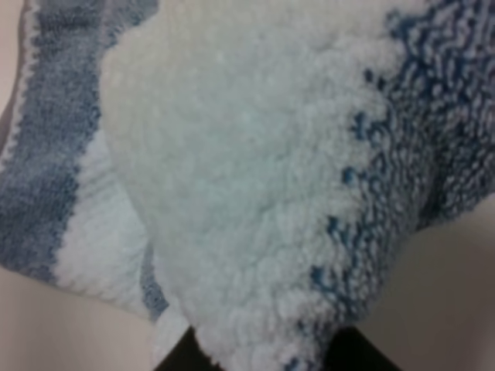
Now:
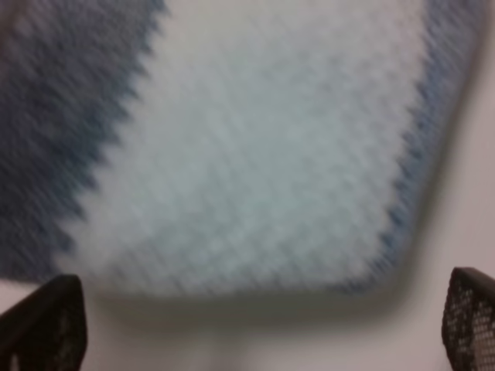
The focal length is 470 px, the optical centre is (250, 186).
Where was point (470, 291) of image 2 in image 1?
on the gripper
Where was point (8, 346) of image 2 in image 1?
on the gripper
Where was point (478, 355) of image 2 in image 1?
on the gripper
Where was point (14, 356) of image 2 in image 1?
on the gripper
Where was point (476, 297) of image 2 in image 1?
on the gripper
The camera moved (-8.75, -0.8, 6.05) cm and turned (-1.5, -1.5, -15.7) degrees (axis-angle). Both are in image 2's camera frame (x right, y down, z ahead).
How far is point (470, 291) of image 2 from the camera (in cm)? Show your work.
In image 1: it moves with the camera, so can't triangulate
Depth: about 11.5 cm
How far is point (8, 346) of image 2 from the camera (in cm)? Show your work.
In image 1: it moves with the camera, so can't triangulate
Depth: about 9.0 cm
